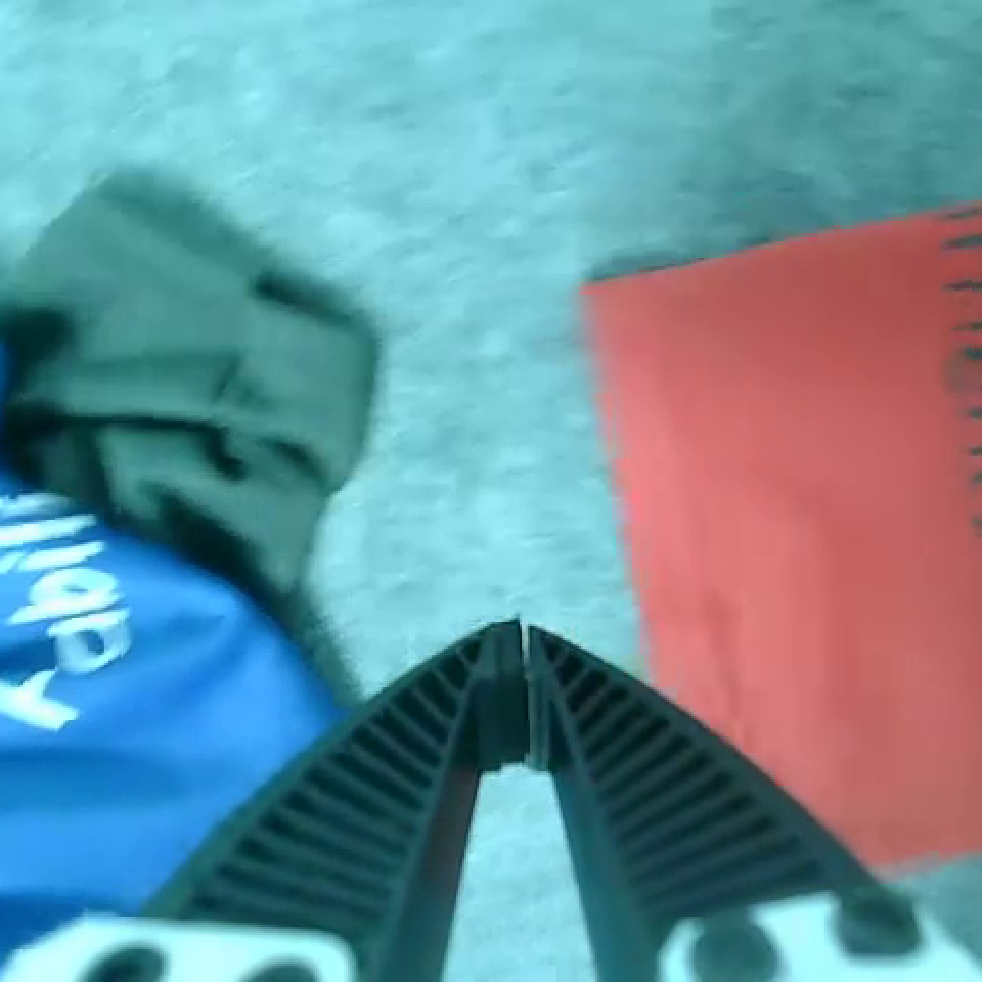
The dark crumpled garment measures 8.5 cm across.
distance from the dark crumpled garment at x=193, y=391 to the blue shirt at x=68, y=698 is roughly 6.9 cm
